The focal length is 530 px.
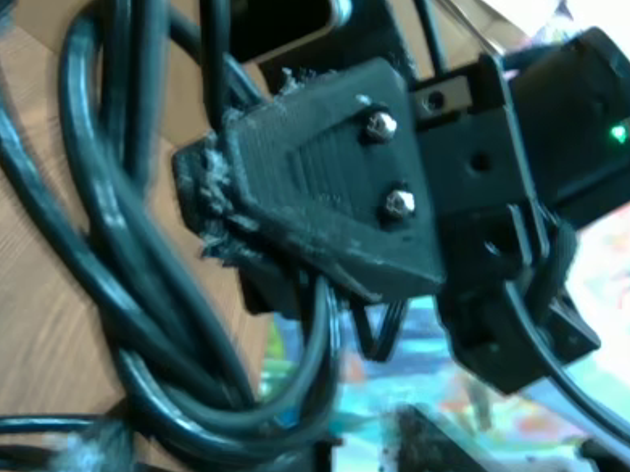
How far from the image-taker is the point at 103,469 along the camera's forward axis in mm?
68

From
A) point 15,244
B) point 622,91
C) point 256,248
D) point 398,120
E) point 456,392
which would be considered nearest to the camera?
point 256,248

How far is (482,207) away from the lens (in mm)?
155

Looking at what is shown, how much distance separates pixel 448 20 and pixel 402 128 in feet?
2.20

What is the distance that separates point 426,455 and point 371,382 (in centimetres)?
112.4

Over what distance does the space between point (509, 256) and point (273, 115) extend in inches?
3.20

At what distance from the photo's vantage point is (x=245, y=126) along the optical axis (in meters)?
0.10

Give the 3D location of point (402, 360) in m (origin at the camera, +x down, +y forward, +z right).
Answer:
(0.262, 1.121, 0.180)

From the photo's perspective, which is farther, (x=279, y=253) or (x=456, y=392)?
(x=456, y=392)

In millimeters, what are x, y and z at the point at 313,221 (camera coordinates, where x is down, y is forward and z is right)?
(-3, 111, -1)

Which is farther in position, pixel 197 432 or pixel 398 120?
pixel 398 120

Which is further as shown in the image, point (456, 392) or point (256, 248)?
point (456, 392)

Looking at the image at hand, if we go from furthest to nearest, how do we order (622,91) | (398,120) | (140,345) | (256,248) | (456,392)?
(456,392), (622,91), (398,120), (256,248), (140,345)

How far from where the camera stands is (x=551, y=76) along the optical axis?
0.682 ft

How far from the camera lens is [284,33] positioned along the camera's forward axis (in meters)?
0.17

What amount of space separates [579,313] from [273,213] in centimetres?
23.4

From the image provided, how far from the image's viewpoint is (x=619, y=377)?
29.1 cm

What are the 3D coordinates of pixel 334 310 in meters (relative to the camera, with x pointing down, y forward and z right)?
(0.018, 0.128, 0.004)

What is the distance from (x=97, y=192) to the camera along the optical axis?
0.08 m

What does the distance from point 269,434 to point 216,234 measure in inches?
1.54

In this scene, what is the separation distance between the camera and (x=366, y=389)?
1.17 meters

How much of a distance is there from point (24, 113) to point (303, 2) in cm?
61.1

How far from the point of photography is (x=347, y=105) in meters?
0.13
